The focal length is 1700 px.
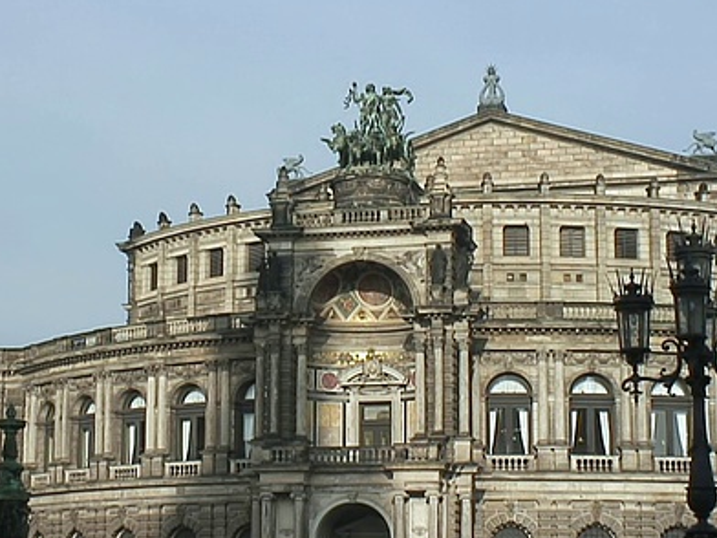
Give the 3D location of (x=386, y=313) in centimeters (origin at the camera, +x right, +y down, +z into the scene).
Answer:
(112, 178, 6784)

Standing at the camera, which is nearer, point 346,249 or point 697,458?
point 697,458

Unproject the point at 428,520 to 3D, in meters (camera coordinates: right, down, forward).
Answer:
(2.62, 9.36, 63.55)

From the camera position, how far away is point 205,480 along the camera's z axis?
70770 millimetres

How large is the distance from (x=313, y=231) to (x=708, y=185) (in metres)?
21.4

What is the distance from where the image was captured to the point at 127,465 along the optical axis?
7388cm

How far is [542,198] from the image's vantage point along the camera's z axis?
74.1 metres

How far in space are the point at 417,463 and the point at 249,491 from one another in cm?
877

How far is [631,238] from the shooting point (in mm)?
74583

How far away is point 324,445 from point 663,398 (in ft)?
44.4

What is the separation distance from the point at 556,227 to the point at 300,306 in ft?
43.9

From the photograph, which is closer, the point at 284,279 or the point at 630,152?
the point at 284,279

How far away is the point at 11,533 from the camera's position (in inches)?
1066

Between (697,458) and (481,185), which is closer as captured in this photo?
(697,458)

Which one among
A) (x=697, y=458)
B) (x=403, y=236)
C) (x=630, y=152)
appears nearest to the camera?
(x=697, y=458)

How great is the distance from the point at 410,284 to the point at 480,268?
8.96 m

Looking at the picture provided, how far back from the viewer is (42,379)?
7804 cm

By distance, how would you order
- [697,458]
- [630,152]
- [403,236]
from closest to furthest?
[697,458], [403,236], [630,152]

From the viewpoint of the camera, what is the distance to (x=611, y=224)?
74489 millimetres

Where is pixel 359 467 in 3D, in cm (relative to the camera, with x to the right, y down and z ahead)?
(3, 755, 6483)

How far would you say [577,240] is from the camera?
244ft

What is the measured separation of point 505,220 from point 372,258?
990cm

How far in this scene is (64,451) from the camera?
76.1 m
